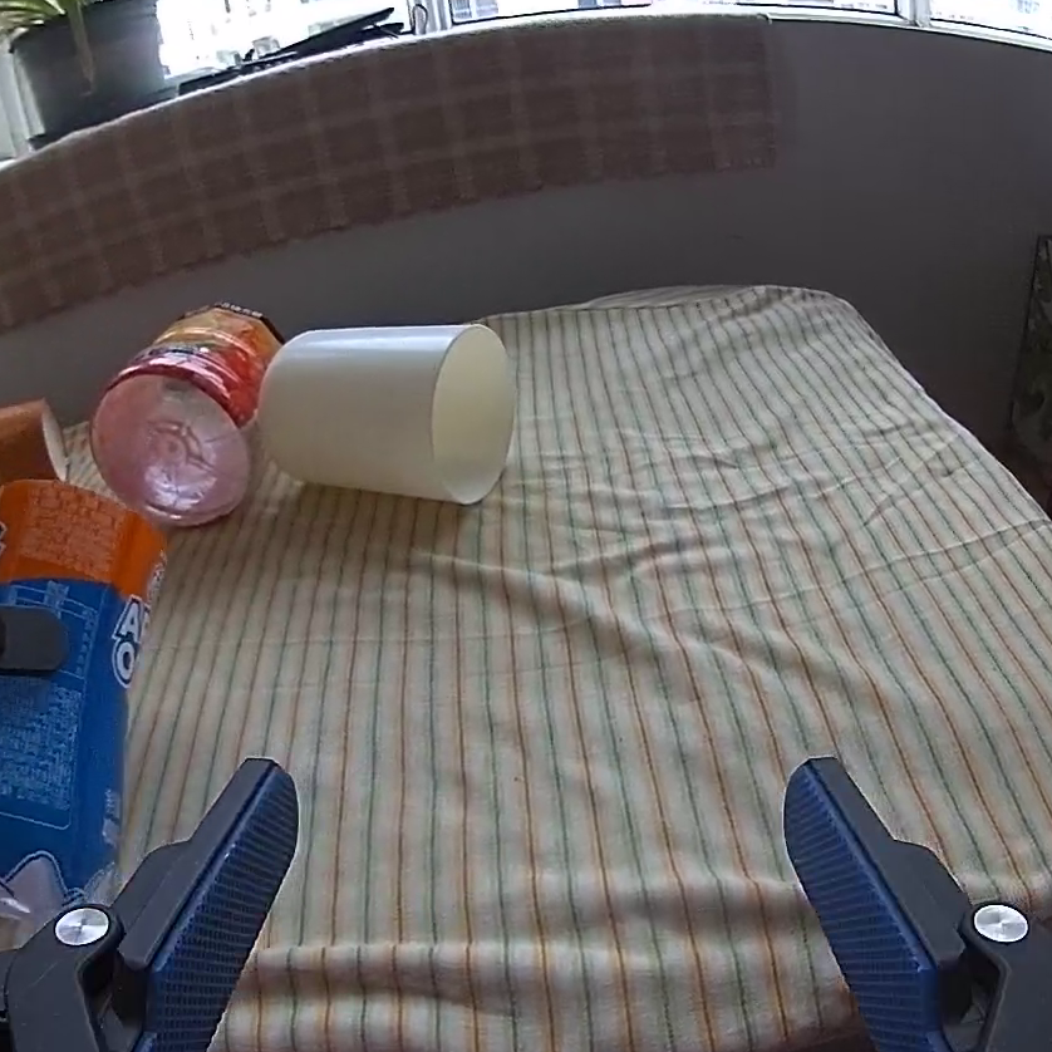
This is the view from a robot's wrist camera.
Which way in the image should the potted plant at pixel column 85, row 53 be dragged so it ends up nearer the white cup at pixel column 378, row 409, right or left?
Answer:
right
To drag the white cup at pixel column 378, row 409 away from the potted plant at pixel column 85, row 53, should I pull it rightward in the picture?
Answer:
yes
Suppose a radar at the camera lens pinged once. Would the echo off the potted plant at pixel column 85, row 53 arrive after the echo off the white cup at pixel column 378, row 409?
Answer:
yes
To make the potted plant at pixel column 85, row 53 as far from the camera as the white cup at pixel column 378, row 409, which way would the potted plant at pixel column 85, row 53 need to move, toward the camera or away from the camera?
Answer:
toward the camera
